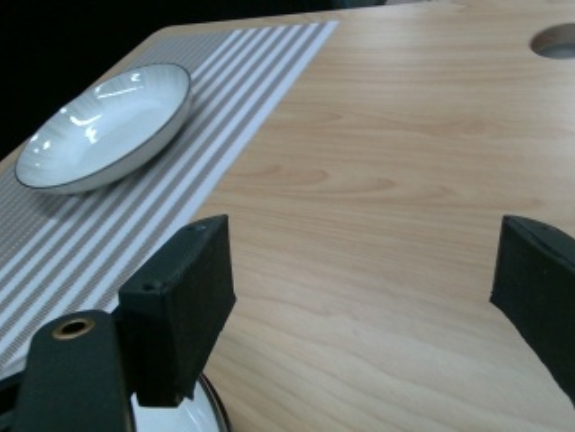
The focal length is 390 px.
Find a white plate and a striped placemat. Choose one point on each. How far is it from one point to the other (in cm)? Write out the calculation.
White plate: at (117, 125), depth ≈ 41.7 cm
Striped placemat: at (47, 249), depth ≈ 31.6 cm
Difference in the image plane ≈ 12.4 cm
Depth difference = 41.7 - 31.6 = 10.1 cm
Distance = √(difference in the image plane² + depth difference²) = √(12.4² + 10.1²) = 16.0 cm
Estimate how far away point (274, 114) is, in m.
0.345
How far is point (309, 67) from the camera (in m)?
0.381
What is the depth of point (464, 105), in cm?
28.0
